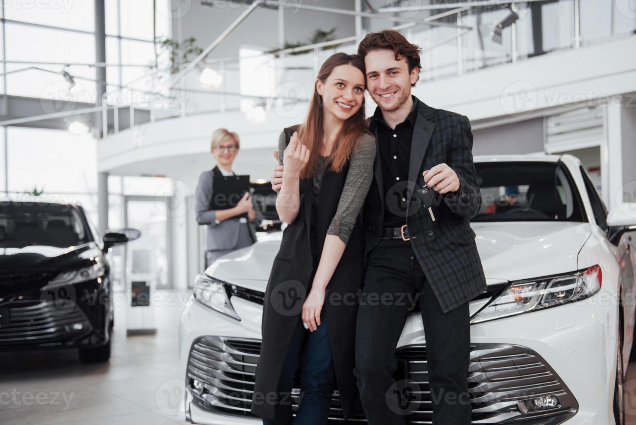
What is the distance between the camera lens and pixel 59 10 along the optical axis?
45.3 ft

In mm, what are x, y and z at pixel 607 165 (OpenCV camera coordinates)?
(3464, -557, 6793)

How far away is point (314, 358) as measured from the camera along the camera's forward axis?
1912mm

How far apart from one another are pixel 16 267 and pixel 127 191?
37.1 ft

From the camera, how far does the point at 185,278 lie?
49.4 ft

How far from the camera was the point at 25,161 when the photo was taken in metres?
13.1

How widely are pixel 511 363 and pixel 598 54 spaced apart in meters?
5.69

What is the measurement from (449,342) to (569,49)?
6.05 metres

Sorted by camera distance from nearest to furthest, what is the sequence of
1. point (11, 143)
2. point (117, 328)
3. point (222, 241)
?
1. point (222, 241)
2. point (117, 328)
3. point (11, 143)

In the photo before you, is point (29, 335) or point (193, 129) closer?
point (29, 335)

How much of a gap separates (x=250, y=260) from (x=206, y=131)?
8389mm

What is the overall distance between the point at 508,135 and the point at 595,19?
6.13 ft

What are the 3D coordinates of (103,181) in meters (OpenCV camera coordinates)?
(-5.00, -0.71, 13.22)

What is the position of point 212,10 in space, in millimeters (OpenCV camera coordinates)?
(-2757, -5260, 14781)

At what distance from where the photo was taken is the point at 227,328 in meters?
2.08

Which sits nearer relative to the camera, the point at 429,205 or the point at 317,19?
the point at 429,205

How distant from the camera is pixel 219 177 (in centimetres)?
362

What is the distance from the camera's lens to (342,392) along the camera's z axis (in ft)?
6.13

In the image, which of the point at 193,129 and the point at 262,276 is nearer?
the point at 262,276

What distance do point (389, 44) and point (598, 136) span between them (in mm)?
5908

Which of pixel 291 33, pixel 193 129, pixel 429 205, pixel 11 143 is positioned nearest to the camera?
pixel 429 205

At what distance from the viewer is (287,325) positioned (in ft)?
6.14

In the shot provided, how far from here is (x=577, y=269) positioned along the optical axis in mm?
1908
